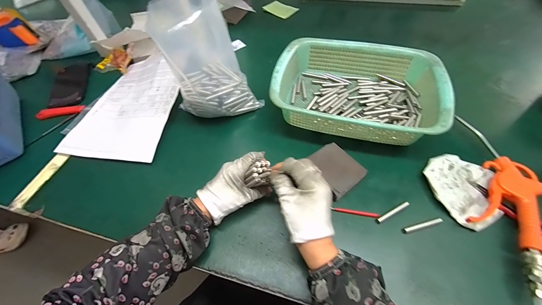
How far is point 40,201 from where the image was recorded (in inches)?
16.51

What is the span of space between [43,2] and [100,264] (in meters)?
1.386

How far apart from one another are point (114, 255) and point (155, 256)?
4.7 cm

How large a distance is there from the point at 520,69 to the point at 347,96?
1.325 ft

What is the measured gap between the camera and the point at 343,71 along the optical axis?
53.1cm

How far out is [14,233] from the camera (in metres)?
1.172

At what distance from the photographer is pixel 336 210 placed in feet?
1.173

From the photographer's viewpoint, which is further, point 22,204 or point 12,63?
point 12,63

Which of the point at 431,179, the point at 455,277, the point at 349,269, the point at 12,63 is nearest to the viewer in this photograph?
the point at 349,269

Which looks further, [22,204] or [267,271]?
[22,204]

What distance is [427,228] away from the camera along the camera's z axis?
0.335 meters

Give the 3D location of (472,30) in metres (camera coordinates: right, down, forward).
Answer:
(0.543, -0.327, 0.625)

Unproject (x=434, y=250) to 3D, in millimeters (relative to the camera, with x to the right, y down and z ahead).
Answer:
(223, 134, 318)

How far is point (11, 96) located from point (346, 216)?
770 millimetres

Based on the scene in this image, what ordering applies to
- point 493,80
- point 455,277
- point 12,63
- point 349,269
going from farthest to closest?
point 12,63 → point 493,80 → point 455,277 → point 349,269

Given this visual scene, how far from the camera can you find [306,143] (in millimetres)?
453

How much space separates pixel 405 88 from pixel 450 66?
0.185 metres

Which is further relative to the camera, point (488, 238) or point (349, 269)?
point (488, 238)

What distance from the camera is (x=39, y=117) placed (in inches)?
21.39

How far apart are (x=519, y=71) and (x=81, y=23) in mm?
1054

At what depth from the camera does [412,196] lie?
14.43 inches

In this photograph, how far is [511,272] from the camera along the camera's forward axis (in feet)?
0.992

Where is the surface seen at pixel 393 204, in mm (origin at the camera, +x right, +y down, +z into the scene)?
(191, 81, 360)
